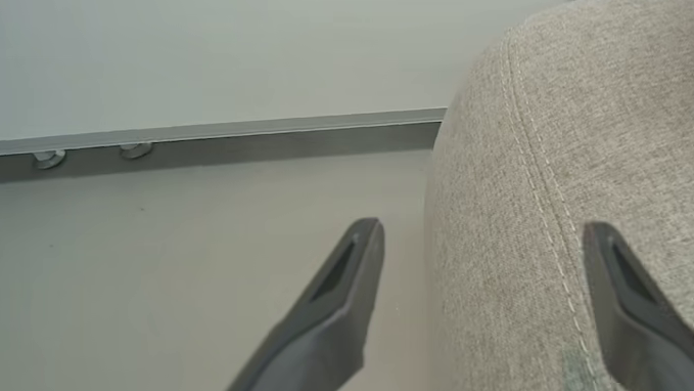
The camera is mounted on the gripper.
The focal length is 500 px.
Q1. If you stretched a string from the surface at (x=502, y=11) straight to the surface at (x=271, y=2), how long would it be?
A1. around 23.5 cm

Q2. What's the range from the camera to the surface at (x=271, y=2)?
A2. around 51.7 cm

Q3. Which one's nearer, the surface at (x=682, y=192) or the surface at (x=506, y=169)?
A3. the surface at (x=682, y=192)

